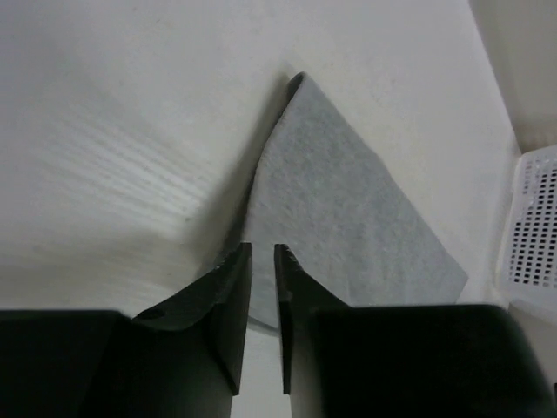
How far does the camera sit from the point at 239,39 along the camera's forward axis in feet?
0.634

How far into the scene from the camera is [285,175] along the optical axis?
225 millimetres

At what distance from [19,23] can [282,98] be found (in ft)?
0.453

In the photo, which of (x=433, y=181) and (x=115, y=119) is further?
(x=433, y=181)

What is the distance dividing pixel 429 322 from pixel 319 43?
24.6cm

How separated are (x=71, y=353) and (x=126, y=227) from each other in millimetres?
137

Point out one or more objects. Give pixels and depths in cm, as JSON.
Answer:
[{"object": "grey fabric", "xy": [348, 219], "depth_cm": 27.9}]

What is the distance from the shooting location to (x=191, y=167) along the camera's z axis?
17.9 centimetres

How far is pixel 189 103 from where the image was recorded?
17.5 cm

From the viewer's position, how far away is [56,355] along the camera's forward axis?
0.031 metres

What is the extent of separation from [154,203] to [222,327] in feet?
0.350

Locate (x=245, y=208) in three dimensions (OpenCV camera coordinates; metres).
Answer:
(-0.016, -0.003, 0.206)

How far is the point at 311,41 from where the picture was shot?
0.766 feet

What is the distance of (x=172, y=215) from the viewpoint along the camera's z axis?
174 millimetres

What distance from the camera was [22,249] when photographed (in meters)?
0.132

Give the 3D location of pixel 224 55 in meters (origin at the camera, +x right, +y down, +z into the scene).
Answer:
(-0.027, -0.088, 0.187)

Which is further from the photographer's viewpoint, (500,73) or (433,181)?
(500,73)
